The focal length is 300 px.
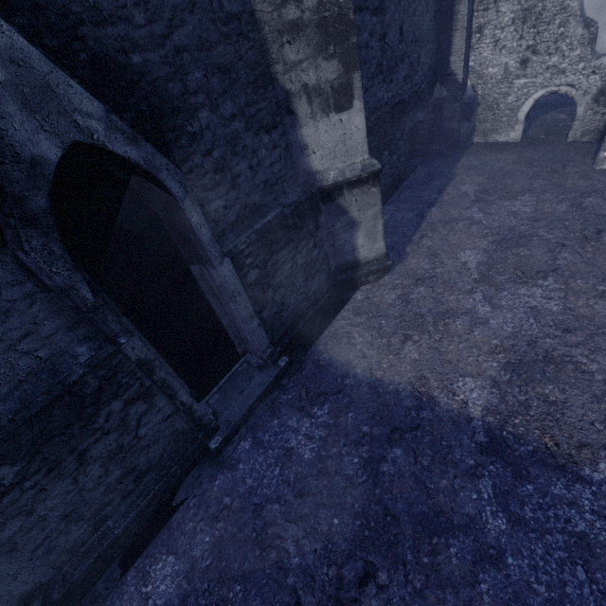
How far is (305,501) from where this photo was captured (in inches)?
154

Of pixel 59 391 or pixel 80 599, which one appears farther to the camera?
pixel 80 599

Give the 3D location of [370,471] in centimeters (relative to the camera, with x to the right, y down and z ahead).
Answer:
(89, 221, 399)

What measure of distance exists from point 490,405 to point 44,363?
542cm

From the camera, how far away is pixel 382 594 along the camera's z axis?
3.13 m

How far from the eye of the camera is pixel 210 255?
3994mm

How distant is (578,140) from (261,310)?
1100cm

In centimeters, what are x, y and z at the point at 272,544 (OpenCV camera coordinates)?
(-37, 293, 367)

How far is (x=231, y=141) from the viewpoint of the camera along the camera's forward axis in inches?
161

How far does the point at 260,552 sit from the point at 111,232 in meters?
4.20

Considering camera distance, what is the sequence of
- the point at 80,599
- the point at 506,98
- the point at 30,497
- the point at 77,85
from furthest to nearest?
1. the point at 506,98
2. the point at 80,599
3. the point at 30,497
4. the point at 77,85

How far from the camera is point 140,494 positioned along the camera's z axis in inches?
159

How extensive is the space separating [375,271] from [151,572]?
19.6ft

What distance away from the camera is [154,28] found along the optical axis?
311 centimetres

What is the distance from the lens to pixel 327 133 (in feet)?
16.1

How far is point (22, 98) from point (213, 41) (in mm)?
2255

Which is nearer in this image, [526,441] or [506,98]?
[526,441]

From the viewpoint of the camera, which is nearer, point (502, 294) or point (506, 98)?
point (502, 294)

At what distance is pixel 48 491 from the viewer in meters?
3.22

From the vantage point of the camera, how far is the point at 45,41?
8.35 ft

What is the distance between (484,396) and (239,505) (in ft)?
12.2

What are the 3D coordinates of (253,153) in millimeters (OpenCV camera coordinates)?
(-724, -2171, 4410)

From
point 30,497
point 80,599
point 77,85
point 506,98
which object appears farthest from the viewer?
point 506,98
